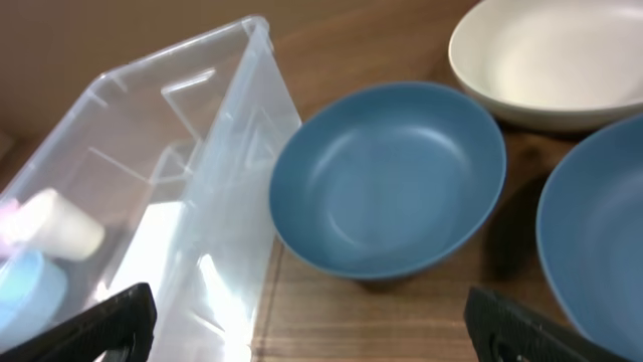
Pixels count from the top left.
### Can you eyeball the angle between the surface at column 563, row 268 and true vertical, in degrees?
30°

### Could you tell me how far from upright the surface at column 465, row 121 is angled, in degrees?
27°

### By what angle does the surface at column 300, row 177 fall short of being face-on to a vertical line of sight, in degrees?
57°

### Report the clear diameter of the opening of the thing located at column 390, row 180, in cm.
19.3 cm

